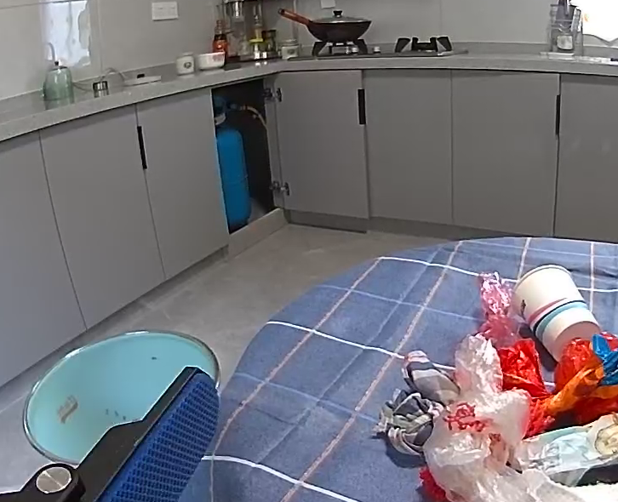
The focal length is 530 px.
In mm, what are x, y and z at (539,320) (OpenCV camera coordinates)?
(211, 67, 452)

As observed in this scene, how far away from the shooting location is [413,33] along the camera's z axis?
2.460 m

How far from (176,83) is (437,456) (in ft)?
5.799

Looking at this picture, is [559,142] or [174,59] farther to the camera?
[174,59]

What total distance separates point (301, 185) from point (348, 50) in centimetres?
66.7

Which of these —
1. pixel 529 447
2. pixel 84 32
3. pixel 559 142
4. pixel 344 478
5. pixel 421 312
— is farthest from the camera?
pixel 84 32

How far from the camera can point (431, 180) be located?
2.122m

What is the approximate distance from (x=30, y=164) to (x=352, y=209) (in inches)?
56.56

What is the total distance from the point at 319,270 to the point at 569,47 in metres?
1.505

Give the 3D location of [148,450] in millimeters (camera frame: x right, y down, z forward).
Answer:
(-31, 36, 89)

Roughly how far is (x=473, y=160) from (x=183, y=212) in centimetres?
115.3

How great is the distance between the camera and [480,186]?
201.8 centimetres

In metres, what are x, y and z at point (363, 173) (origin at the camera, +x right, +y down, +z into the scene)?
(0.237, -0.340, 2.275)

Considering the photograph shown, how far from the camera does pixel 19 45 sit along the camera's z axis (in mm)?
1759

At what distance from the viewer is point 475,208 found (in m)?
2.066

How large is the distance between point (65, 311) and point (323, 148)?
132.3cm

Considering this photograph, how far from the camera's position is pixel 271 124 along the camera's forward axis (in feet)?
7.988

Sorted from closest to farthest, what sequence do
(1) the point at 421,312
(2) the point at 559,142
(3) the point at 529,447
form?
(3) the point at 529,447 < (1) the point at 421,312 < (2) the point at 559,142

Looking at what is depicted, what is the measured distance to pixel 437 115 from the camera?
1.997 m

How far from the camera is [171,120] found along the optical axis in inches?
72.28

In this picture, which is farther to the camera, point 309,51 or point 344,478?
point 309,51

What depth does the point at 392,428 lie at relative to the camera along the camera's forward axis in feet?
1.212

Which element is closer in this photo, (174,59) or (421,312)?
(421,312)
